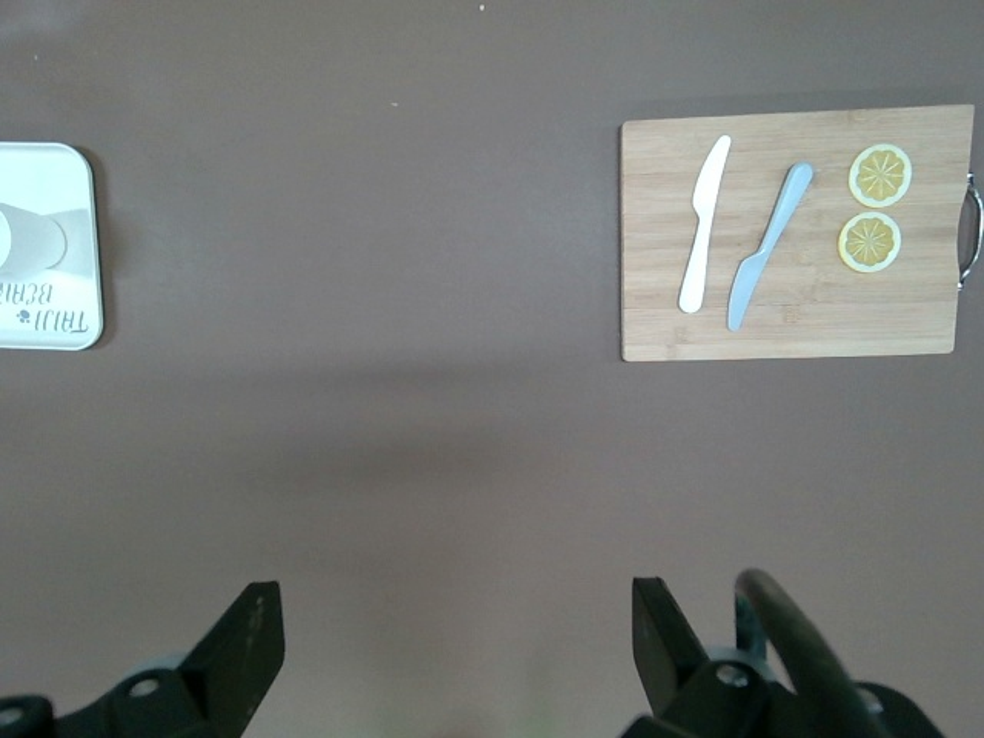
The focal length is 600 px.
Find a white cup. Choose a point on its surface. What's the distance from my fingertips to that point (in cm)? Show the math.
Where the fingertips would meet: pixel (456, 588), depth: about 16.4 cm
White cup: pixel (33, 239), depth: about 64.7 cm
Ahead = object depth - fingertip depth = 64.7 - 16.4 = 48.3 cm
Right of the fingertips: about -49.7 cm
Down from the fingertips: about -20.5 cm
Distance = sqrt(ahead^2 + right^2 + down^2) = sqrt(48.3^2 + (-49.7)^2 + (-20.5)^2) = 72.3 cm
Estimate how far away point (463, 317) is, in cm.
63.1
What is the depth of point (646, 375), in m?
0.63
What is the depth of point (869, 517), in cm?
63.2
